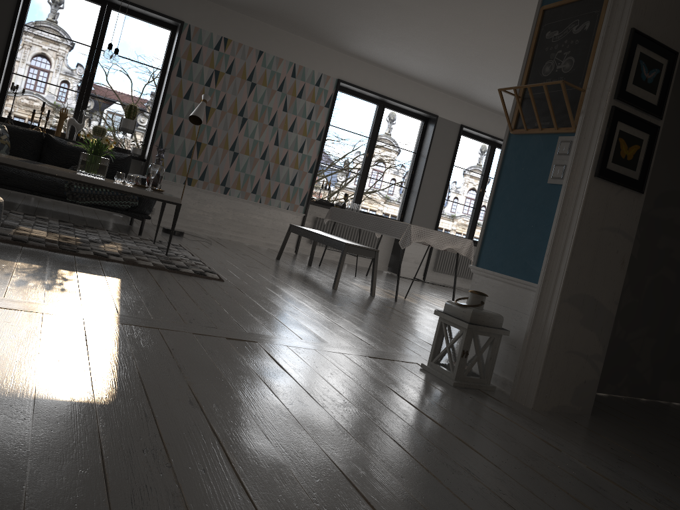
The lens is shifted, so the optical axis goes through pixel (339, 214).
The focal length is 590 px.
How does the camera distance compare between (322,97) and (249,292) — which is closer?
(249,292)

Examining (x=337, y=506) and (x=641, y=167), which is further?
(x=641, y=167)

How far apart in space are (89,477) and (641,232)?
11.5ft

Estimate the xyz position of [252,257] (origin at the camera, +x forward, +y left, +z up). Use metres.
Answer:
(6.60, 0.99, -0.48)

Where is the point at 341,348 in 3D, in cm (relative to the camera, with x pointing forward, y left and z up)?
(314, -1, -72)

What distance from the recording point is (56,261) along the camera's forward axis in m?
3.56

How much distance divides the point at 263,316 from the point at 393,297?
2.91m

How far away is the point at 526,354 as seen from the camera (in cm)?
295

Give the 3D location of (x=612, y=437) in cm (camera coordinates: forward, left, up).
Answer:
(271, -126, -103)

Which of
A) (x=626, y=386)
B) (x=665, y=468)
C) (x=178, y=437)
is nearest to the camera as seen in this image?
(x=178, y=437)

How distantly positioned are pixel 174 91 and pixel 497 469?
6711 millimetres

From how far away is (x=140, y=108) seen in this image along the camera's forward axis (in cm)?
3657

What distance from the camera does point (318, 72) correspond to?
842cm

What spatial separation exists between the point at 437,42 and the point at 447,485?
6.10 m

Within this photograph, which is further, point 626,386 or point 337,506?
point 626,386

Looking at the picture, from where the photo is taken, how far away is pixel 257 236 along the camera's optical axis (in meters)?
8.28

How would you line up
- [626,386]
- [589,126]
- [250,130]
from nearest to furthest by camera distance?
[589,126], [626,386], [250,130]

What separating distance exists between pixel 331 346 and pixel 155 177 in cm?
285

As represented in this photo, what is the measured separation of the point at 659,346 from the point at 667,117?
1508 mm

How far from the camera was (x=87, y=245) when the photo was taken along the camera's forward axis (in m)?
4.37

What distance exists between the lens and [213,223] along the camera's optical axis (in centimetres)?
800

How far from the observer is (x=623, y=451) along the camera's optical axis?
8.30 ft

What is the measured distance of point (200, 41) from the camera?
7.68m
